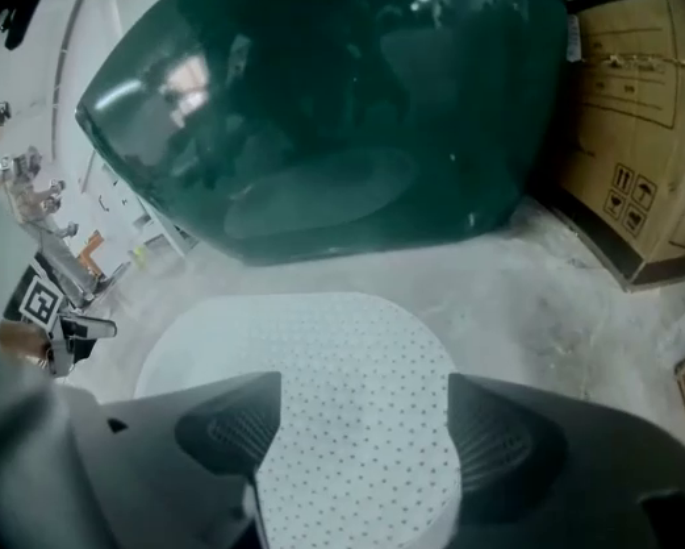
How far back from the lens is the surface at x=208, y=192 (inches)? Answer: 13.3 in.
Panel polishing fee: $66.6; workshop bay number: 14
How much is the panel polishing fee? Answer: $66.6
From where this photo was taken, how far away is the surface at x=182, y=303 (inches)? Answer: 20.9 in.
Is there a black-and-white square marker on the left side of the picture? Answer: Yes, there is.
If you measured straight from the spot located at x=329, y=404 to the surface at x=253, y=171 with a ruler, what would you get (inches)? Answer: 14.2 in.
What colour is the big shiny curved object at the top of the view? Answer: It is dark green.
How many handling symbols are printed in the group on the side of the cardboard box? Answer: Four symbols
